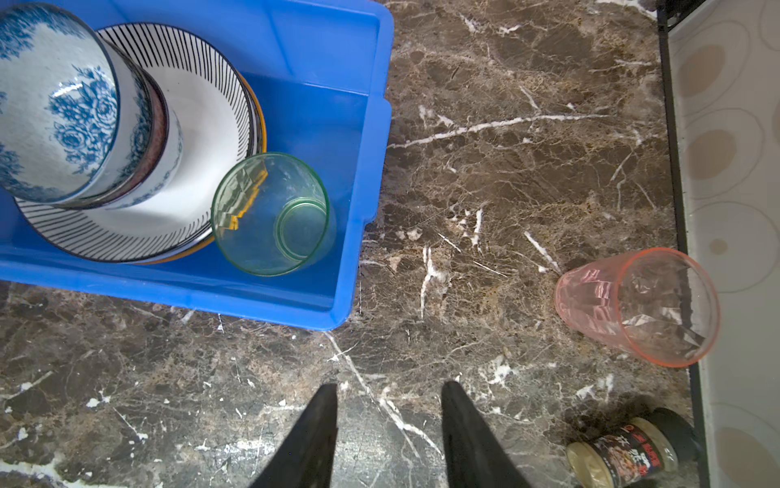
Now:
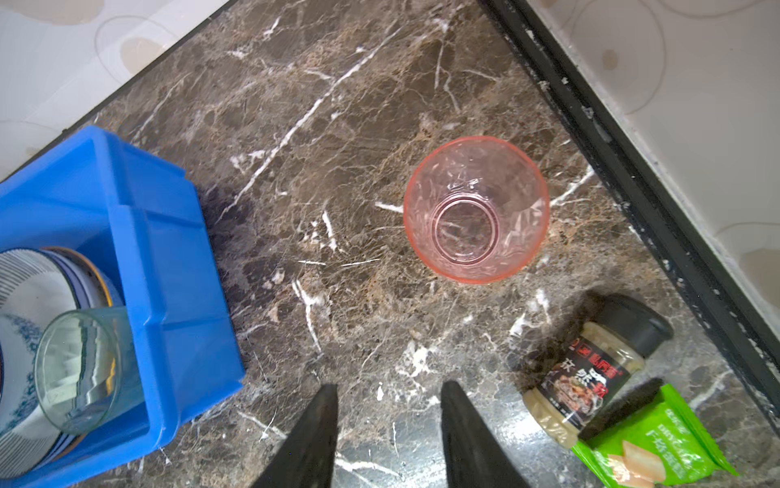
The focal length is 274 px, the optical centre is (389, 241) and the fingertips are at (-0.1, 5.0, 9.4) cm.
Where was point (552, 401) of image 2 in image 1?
[605, 460]
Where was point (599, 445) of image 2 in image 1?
out of view
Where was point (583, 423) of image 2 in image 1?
[620, 486]
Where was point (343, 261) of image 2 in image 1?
[476, 259]
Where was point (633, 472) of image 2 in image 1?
out of view
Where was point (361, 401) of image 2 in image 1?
[437, 378]
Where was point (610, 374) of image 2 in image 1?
[654, 463]
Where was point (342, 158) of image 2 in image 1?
[515, 178]
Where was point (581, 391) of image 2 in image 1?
[630, 464]
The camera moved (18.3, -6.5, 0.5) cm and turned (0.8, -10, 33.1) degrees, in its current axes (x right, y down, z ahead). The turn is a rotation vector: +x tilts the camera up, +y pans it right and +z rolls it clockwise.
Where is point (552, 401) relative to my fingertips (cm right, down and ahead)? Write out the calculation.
Same point in image 1: (605, 460)
Lens distortion: small
Without the rotation = (605, 460) rotated by (-0.8, 10, -33.1) degrees = (812, 310)
Shift in x = 812 − 552 = 260 px
Pixels from centre = 812 − 389 = 423 px
Depth = (focal length × move right − pixels from centre × move ahead) ÷ shift = (274 × 18.3 − 423 × 0.5) ÷ 260 = (5014.2 − 211.5) ÷ 260 = 4802.7 ÷ 260 = 18.5 cm
Right of the camera ≈ 11.0 cm
Down from the camera ≈ 10.2 cm
Offset = (right, down, depth) − fingertips = (11.0, 10.2, 18.5) − (-0.1, 5.0, 9.4) = (11.1, 5.2, 9.1) cm
Is that point where the fingertips would close? no
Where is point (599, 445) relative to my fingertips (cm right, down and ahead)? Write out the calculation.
Same point in image 1: out of view, so can't triangulate
Depth ≈ 19.8 cm
Right of the camera ≈ 15.2 cm
Down from the camera ≈ 13.9 cm
Offset = (right, down, depth) − fingertips = (15.2, 13.9, 19.8) − (-0.1, 5.0, 9.4) = (15.3, 8.9, 10.4) cm
Is that point where the fingertips would close? no
